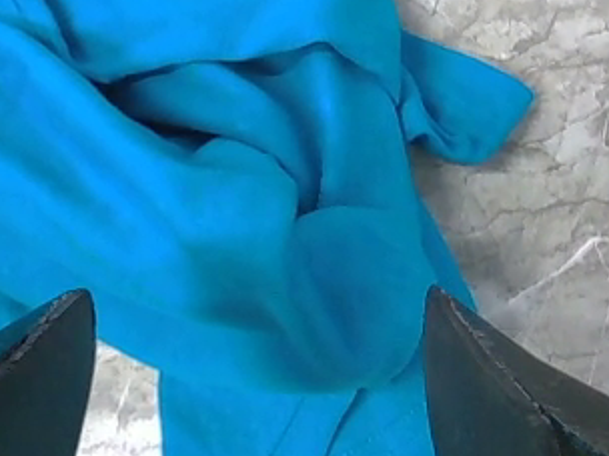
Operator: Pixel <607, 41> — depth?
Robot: Maybe 0.23 m.
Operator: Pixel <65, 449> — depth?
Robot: Maybe 0.13 m.
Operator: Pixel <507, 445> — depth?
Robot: Maybe 0.09 m.
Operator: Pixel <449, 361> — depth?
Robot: Maybe 0.12 m.
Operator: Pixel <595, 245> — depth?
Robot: Maybe 0.23 m.
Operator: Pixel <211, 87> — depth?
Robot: Maybe 0.22 m.
